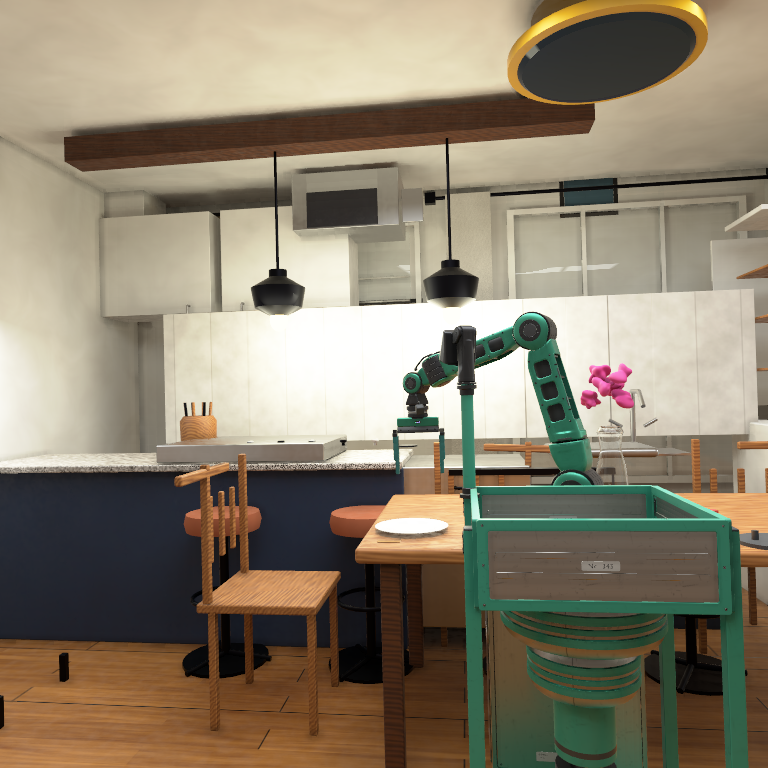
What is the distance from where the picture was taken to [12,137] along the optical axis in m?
3.645

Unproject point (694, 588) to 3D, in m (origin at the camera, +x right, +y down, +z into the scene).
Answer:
(0.562, 0.370, 1.140)

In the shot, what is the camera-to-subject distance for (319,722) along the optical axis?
7.868ft

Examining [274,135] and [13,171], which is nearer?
[274,135]

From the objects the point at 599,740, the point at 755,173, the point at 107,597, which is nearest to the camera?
the point at 599,740

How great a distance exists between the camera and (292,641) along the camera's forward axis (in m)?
3.116

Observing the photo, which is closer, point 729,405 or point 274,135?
point 274,135

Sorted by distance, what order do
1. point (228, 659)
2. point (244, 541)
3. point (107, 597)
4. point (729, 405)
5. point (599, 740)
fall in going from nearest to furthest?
point (599, 740) < point (244, 541) < point (228, 659) < point (107, 597) < point (729, 405)

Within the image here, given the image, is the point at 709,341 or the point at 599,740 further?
the point at 709,341

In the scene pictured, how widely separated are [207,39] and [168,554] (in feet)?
7.940

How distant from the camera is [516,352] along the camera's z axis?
3.854 metres

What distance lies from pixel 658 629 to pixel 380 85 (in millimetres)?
2788

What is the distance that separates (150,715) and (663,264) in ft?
13.735

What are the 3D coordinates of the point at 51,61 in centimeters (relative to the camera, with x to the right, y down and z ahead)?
(-149.9, -145.4, 284.0)

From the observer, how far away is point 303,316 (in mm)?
4028

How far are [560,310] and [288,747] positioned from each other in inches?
108.00

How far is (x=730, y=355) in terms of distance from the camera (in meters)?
3.696

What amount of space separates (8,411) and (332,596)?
228.4cm

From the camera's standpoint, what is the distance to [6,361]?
11.881 ft

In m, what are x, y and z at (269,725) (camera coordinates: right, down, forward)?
(-0.434, 1.293, 2.386)

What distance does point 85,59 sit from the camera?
283.1cm

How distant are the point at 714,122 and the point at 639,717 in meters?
3.416

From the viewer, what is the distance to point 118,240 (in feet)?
14.958
